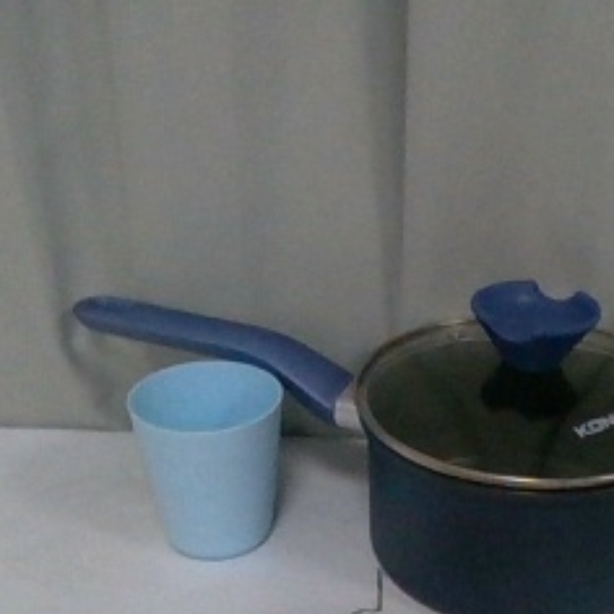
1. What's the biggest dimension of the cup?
Probably 0.103 m.
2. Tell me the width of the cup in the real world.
0.065 m, roughly.
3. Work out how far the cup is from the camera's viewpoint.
0.554 m from the camera.
